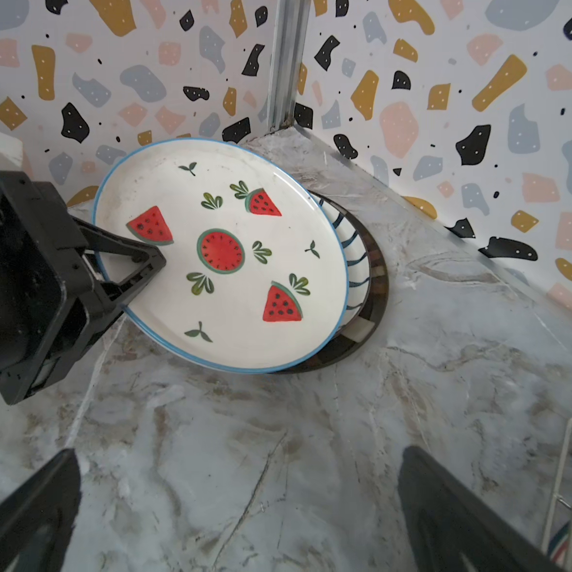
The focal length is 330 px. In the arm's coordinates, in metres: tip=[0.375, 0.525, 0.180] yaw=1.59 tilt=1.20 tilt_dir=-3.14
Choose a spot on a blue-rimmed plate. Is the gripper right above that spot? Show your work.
Blue-rimmed plate: pixel (243, 303)
Spot straight below the gripper: (230, 533)
Offset right in the image ≈ 0.008 m
Offset up in the image ≈ 0.126 m
Image right, in the arm's axes = (cos(yaw), sin(yaw)) = (cos(1.59), sin(1.59)) = (-0.019, 1.000)
Image up, in the arm's axes = (-sin(yaw), cos(yaw)) = (-1.000, -0.019)
Move = offset right × image right + offset up × image up = 0.008 × (-0.019, 1.000) + 0.126 × (-1.000, -0.019) = (-0.126, 0.006) m
New position = tip + move = (0.375, 0.525) + (-0.126, 0.006) = (0.249, 0.531) m
Distance to move = √((-0.126)² + 0.006²) = 0.126 m
Lined up (within 0.02 m)? 0.126 ≥ 0.02, so no
